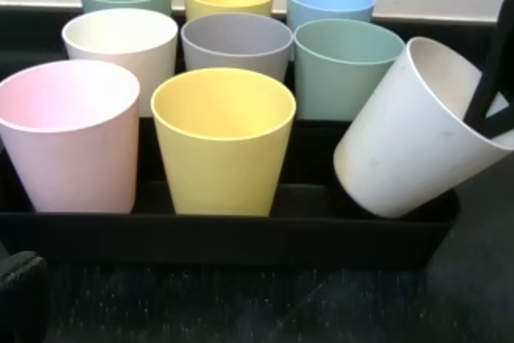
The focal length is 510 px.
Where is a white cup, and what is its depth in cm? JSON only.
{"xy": [408, 153], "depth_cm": 25.0}
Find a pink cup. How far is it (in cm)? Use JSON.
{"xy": [67, 136], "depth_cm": 23.9}
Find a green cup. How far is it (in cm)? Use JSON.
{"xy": [348, 66], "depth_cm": 31.7}
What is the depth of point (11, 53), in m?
0.487
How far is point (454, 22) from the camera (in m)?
0.495
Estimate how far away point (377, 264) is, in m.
0.286
